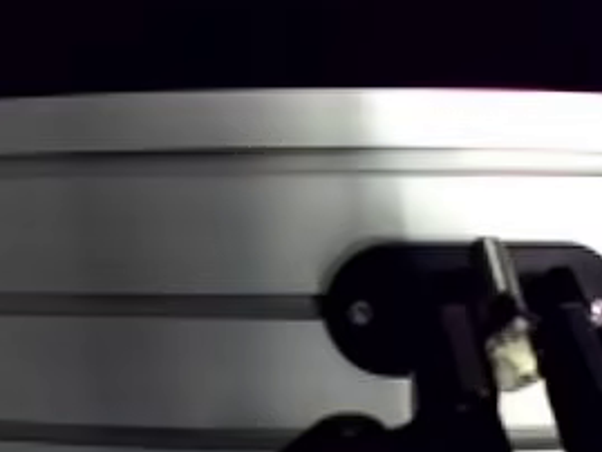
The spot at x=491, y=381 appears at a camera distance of 145 mm.
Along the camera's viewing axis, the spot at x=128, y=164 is 295 mm out.
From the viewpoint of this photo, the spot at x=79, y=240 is 296 mm away.
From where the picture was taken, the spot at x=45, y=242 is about 297 mm away.
